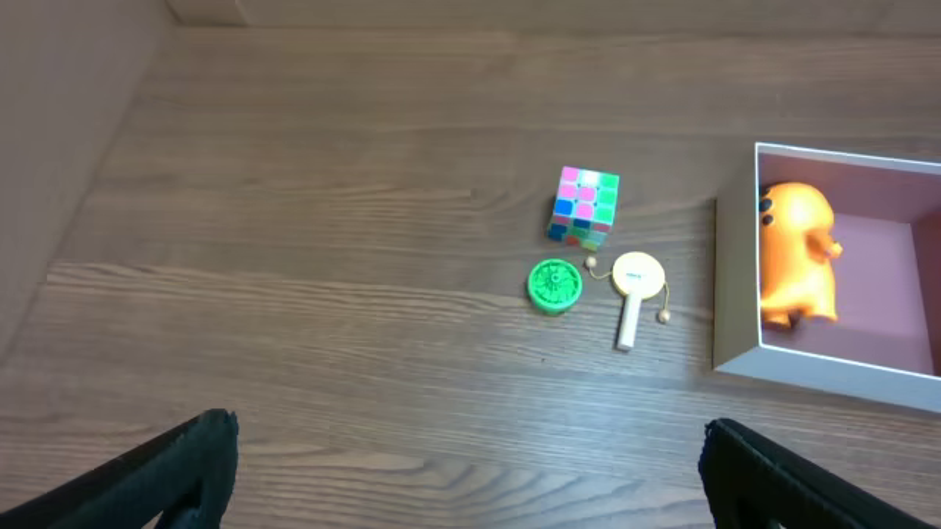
If you kept only the pixel columns with index below width / 2, would the white handle still be visible?
No.
Which sideways error, left or right from the camera's view, does the gripper have when the white handle is the reference?
Left.
